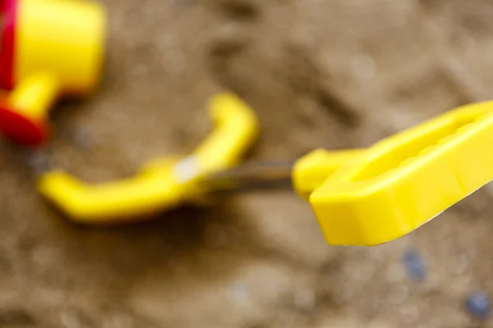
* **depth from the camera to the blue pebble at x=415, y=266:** 58.8 cm
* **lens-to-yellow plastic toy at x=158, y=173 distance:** 61.7 cm
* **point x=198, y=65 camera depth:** 67.2 cm
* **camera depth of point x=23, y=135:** 62.3 cm
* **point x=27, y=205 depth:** 63.3 cm
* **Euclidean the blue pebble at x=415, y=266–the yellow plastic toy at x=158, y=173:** 18.1 cm
